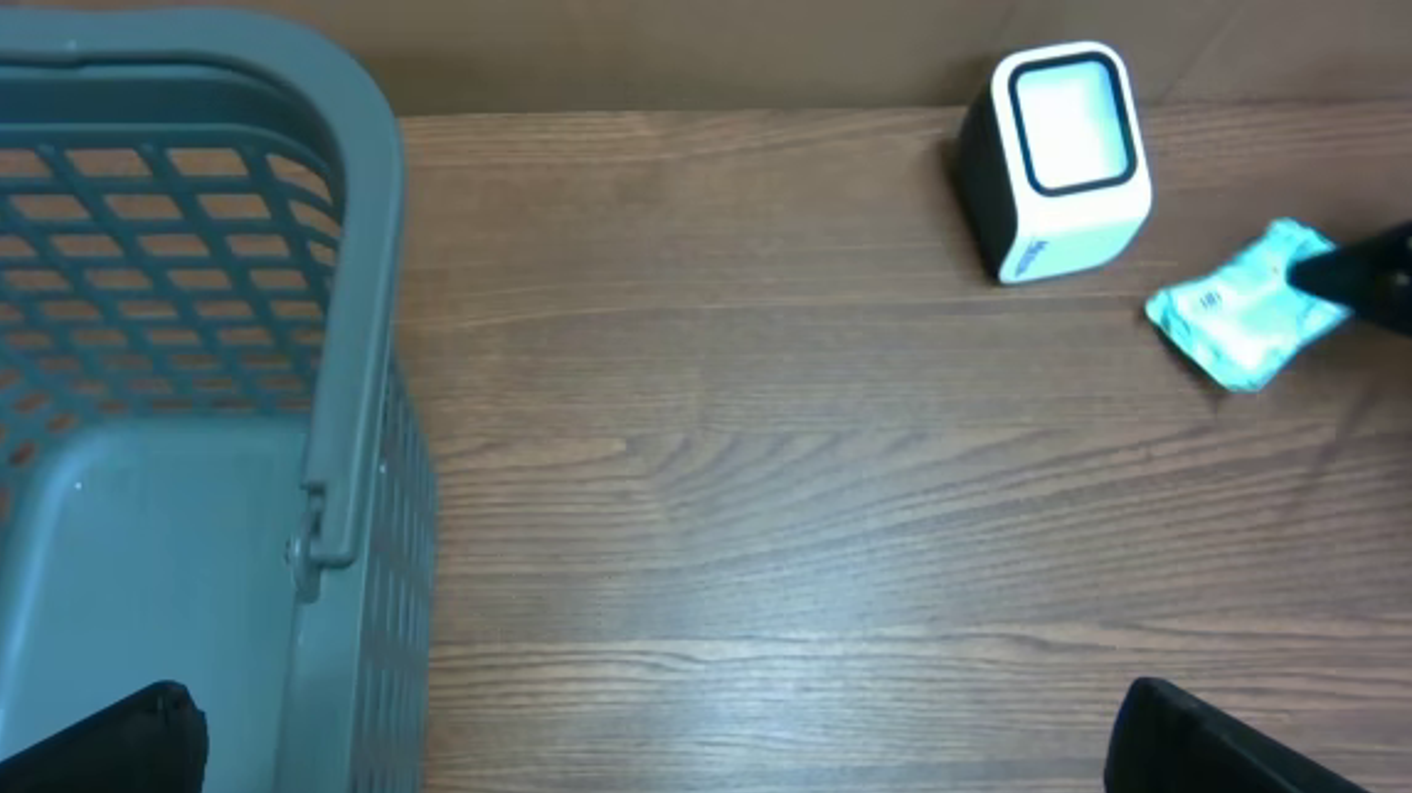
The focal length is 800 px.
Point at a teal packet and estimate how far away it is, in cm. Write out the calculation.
Pixel: (1235, 318)
Endpoints: (1227, 264), (1297, 350)
Size in the image = √((1297 - 1227)² + (350 - 264)²) = 111 px
Physical size ≈ 6.7 cm
Distance = focal length × physical size / size in the image = 800 × 6.7 / 111 = 48.3 cm
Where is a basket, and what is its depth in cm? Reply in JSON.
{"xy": [136, 476], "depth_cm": 47.9}
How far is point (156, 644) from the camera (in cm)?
44.7
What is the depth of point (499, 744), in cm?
43.6
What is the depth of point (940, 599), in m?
0.46
